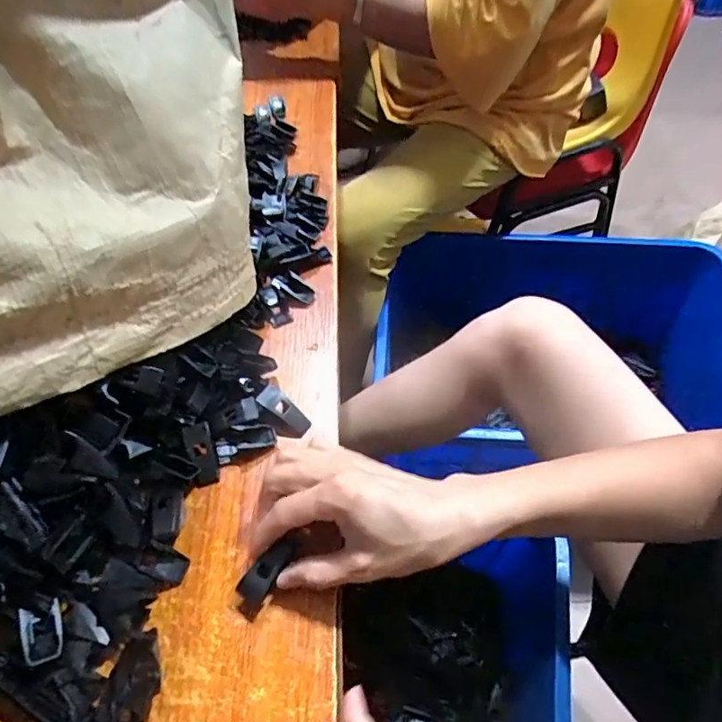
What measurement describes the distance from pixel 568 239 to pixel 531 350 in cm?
57.7

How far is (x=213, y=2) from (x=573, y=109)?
2.169ft

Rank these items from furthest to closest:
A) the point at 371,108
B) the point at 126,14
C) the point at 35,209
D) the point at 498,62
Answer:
1. the point at 371,108
2. the point at 498,62
3. the point at 126,14
4. the point at 35,209

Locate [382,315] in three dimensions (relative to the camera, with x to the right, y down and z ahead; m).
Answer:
(0.033, -0.070, 0.805)

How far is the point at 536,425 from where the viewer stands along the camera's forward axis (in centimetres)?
47.9

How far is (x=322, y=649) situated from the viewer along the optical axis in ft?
0.966

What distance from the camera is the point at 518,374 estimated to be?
465mm

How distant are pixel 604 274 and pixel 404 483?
0.809 meters

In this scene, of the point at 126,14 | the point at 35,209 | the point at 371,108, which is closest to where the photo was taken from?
the point at 35,209

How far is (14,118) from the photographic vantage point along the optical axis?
282 mm

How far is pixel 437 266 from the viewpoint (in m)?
1.007

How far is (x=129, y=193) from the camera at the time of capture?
316 mm

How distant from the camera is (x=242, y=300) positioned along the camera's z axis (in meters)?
0.401

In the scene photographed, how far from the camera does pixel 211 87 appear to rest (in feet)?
1.151

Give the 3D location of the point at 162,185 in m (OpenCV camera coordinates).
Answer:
(-0.124, -0.109, 0.324)

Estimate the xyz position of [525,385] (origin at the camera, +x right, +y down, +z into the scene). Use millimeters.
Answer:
(147, 22, 467)

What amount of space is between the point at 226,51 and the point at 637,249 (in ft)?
2.627

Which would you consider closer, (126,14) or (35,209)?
(35,209)

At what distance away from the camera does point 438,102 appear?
31.76 inches

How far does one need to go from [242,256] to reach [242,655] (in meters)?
0.263

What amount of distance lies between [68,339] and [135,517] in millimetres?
114

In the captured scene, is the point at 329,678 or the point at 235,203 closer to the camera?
the point at 329,678

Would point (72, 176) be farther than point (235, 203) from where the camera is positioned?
No
